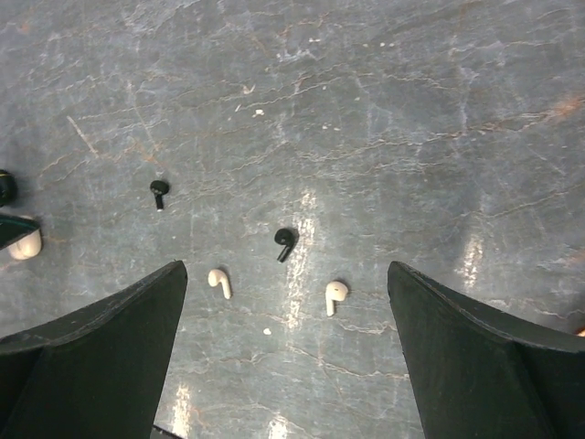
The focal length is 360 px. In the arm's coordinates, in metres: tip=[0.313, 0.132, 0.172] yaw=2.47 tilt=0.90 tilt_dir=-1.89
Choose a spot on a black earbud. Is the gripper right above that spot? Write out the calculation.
Black earbud: at (285, 237)
Where the gripper would land: (363, 238)
Offset right in the image: about -0.066 m
Offset up in the image: about 0.000 m
Image right, in the arm's axes = (cos(yaw), sin(yaw)) = (cos(2.47), sin(2.47)) = (-0.783, 0.622)
Image up, in the arm's axes = (-sin(yaw), cos(yaw)) = (-0.622, -0.783)
Move = offset right * image right + offset up * image up = -0.066 * (-0.783, 0.622) + 0.000 * (-0.622, -0.783) = (0.052, -0.041) m
Target = tip + move = (0.313, 0.132) + (0.052, -0.041) = (0.365, 0.091) m
Length of the move = sqrt(0.052^2 + (-0.041)^2) = 0.066 m
Lined up (within 0.02 m)? 0.066 >= 0.02, so no
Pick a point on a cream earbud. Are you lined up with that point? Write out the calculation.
Cream earbud: at (216, 278)
Where the gripper would land: (363, 238)
Offset right in the image: about -0.139 m
Offset up in the image: about -0.042 m
Image right, in the arm's axes = (cos(yaw), sin(yaw)) = (cos(2.47), sin(2.47)) = (-0.783, 0.622)
Image up, in the arm's axes = (-sin(yaw), cos(yaw)) = (-0.622, -0.783)
Move = offset right * image right + offset up * image up = -0.139 * (-0.783, 0.622) + (-0.042) * (-0.622, -0.783) = (0.135, -0.054) m
Target = tip + move = (0.313, 0.132) + (0.135, -0.054) = (0.448, 0.078) m
Length of the move = sqrt(0.135^2 + (-0.054)^2) = 0.145 m
Lined up (within 0.02 m)? 0.145 >= 0.02, so no
